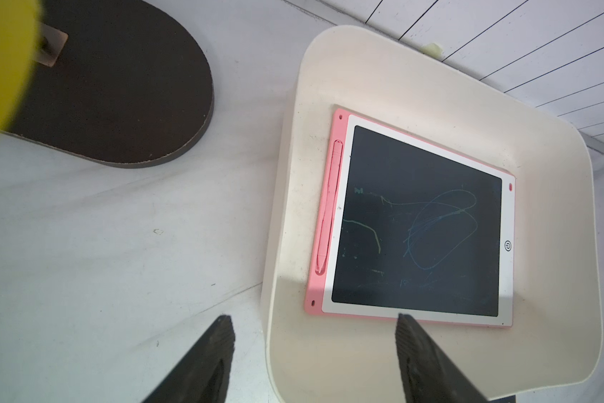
**Question:** If the gripper were to line up with the storage box seen at <363, 67>, would it shift left or right? Reply in plain English.
**Answer:** From the hand's current position, the storage box seen at <363, 67> is to the right.

**Question:** The writing tablet seen at <419, 226> - right of the hand or not?
**Answer:** Yes

**Question:** Tool tip moves 0.1 m along its heading. Still short of the storage box seen at <363, 67> afterwards?
**Answer:** Yes

